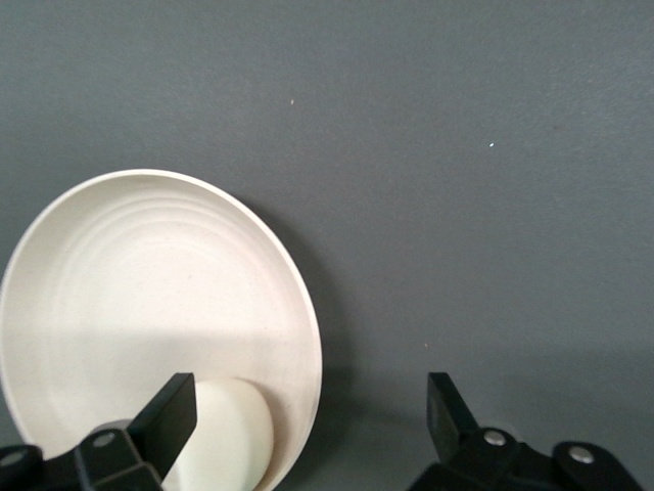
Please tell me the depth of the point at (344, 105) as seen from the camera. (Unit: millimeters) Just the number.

210

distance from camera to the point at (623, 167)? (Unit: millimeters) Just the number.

187

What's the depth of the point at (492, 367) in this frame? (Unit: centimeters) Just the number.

20.2

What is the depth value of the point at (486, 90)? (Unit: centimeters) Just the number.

19.7

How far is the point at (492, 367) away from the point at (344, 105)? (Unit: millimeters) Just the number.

157

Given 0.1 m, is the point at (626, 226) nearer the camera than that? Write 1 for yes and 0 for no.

0

